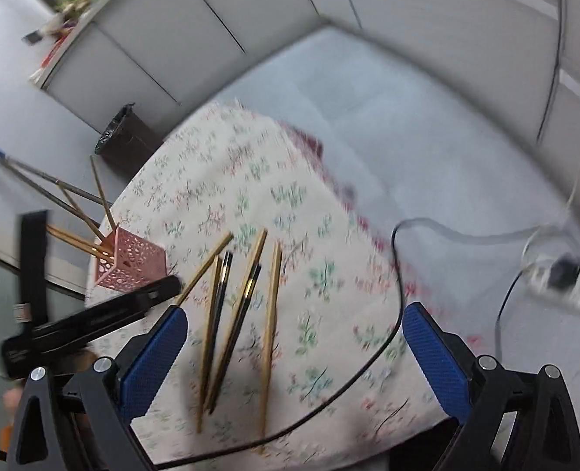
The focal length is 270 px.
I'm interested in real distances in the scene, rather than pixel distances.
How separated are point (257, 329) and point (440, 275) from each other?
1.201ft

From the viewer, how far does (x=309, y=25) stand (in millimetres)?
1002

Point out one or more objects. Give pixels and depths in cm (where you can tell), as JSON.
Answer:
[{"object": "thin black cable", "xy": [402, 296]}, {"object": "dark bin", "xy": [126, 137], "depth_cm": 92.8}, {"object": "pink perforated holder", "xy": [126, 261], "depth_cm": 32.7}]

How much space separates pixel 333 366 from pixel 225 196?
0.282 meters

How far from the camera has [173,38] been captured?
85.2cm

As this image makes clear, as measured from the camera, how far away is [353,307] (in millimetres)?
244

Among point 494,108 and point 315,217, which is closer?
point 315,217

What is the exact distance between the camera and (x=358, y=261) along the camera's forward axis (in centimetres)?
25.9

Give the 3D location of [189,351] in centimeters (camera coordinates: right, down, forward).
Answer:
(-13.5, 15.4, 31.6)

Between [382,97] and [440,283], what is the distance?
55.1 cm

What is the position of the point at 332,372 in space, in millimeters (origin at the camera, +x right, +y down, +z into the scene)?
(39, 130, 229)

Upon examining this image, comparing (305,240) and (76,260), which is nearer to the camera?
(305,240)

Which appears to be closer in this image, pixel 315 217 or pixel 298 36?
pixel 315 217

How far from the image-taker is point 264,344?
0.273 meters

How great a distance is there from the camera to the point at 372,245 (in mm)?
259

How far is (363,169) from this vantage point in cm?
62.3

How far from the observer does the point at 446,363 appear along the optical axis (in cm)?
6.7

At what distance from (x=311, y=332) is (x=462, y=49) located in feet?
2.097
